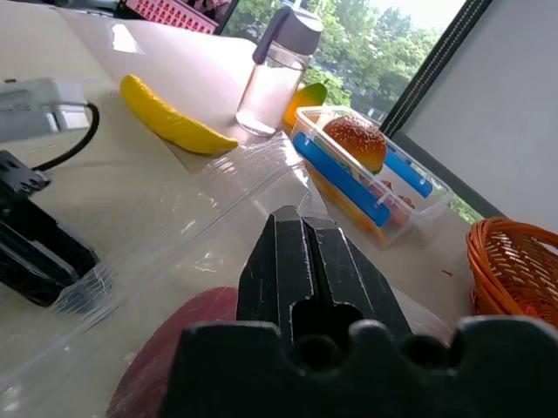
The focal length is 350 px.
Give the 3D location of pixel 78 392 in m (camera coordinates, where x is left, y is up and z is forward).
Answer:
(0.100, -0.094, 0.176)

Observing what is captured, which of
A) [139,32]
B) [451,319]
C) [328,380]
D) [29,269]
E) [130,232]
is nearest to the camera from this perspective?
[328,380]

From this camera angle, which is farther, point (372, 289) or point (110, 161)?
point (110, 161)

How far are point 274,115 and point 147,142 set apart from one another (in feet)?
0.546

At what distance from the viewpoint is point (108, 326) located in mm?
205

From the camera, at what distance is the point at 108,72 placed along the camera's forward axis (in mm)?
401

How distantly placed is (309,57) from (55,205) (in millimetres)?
296

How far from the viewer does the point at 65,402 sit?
17.3 cm

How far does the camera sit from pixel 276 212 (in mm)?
94

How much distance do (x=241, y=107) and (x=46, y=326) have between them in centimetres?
32.8

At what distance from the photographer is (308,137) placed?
41.5 cm

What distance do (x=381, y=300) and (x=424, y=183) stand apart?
428mm

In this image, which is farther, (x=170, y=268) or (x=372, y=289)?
(x=170, y=268)

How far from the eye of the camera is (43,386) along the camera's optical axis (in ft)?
0.566

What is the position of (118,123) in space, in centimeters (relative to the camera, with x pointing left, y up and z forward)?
(15.5, 8.7, 34.4)

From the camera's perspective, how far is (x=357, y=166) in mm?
386

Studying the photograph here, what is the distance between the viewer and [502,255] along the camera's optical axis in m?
0.426

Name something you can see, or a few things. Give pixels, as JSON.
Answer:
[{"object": "clear plastic bag", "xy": [218, 209]}]
